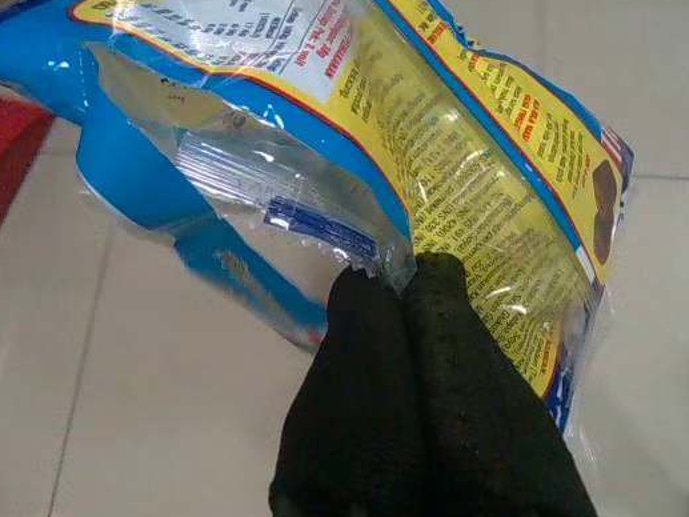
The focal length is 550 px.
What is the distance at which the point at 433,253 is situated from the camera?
4.35 inches

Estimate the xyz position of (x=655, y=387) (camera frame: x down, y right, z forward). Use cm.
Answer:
(14.0, 33.7, 58.5)

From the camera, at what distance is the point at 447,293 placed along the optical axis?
0.297 feet

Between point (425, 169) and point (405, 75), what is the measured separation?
0.073ft

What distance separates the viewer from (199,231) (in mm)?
108

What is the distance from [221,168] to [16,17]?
46mm

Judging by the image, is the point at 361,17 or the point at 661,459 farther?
the point at 661,459

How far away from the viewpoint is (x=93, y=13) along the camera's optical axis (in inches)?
4.05

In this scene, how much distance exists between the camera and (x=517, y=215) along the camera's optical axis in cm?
12.0

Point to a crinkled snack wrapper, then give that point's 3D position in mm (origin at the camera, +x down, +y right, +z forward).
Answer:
(364, 113), at (-30, 4, 112)

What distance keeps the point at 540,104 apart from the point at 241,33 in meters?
0.074

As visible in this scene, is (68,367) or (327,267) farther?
(68,367)

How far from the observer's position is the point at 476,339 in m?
0.072

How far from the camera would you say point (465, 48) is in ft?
0.421

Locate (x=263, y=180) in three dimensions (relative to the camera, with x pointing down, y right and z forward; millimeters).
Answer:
(-15, -15, 102)

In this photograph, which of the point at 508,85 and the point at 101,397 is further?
the point at 101,397

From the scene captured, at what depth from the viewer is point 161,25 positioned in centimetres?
10.5

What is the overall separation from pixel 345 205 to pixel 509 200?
0.038m
